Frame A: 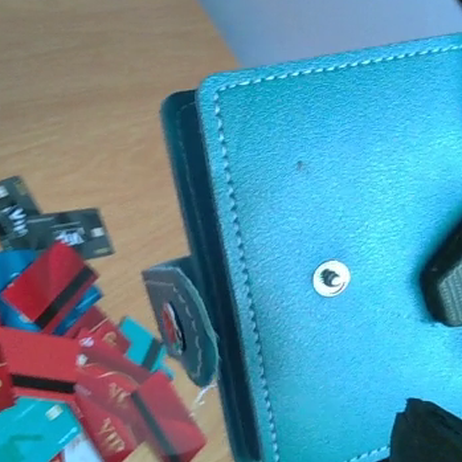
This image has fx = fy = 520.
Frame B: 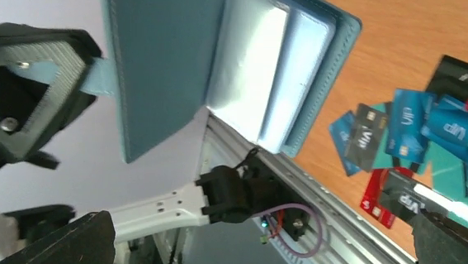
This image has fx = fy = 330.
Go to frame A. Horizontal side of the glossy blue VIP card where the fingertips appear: right
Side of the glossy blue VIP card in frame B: right.
